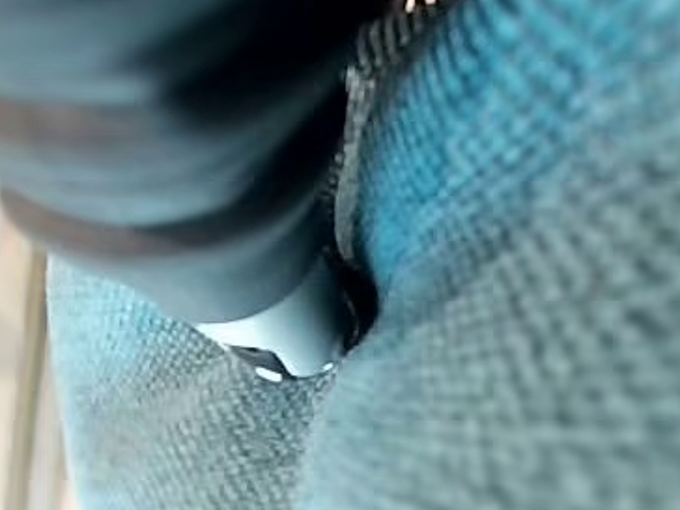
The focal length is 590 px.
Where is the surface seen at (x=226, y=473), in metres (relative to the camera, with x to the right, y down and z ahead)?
(-0.019, 0.038, 0.099)

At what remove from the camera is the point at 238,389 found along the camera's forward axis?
3.90 inches

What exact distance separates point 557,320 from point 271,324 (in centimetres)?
3.9

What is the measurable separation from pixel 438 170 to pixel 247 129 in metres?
0.025

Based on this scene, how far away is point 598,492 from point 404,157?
0.043m

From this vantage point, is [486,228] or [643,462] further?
[486,228]

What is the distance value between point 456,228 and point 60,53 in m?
0.042

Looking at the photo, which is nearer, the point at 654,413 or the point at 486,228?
the point at 654,413

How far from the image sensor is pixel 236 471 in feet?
0.320

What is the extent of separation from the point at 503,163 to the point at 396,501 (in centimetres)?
3.9

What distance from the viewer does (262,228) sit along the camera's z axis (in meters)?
0.063

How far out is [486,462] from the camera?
0.055 m

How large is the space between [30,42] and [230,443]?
0.241 feet

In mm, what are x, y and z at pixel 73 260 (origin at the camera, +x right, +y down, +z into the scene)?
(-28, 1, 63)

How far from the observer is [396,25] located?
72 mm

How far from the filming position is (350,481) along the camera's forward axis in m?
0.073

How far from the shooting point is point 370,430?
0.238ft

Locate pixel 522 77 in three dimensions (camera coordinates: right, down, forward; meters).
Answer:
(0.018, -0.018, 0.060)

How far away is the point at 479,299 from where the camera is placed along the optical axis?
62 mm

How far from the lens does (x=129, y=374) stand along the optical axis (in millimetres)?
119
